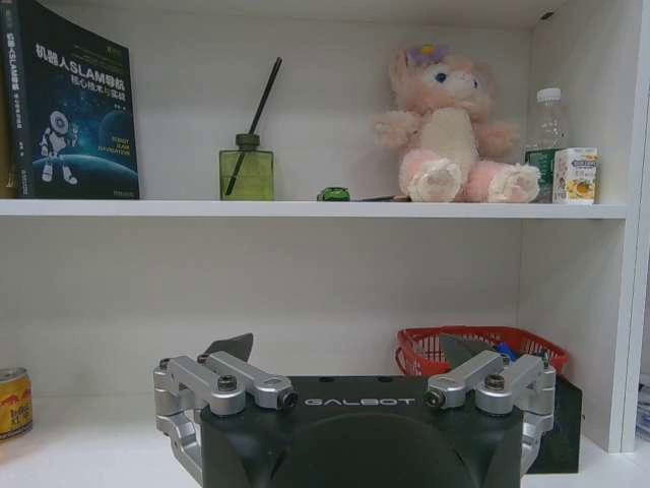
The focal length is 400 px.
Query: Estimate how far from the lens pixel (324, 199) is. [centimetres]
Result: Approximately 57.9 centimeters.
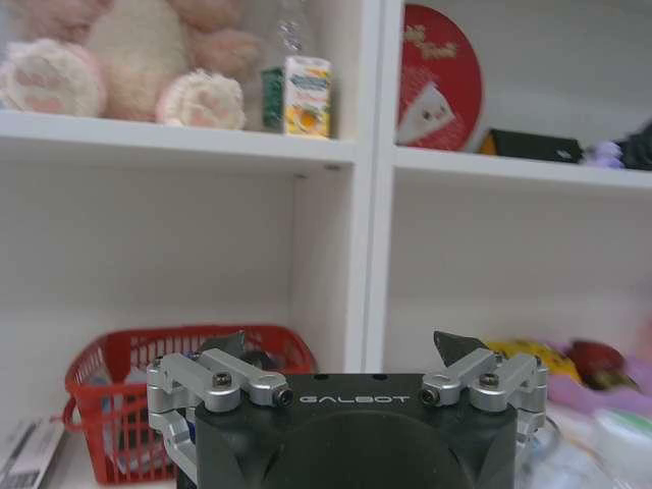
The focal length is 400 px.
Query: Estimate how far from the lens pixel (42, 124) is. [centimetres]
Result: Approximately 27.7 centimeters.
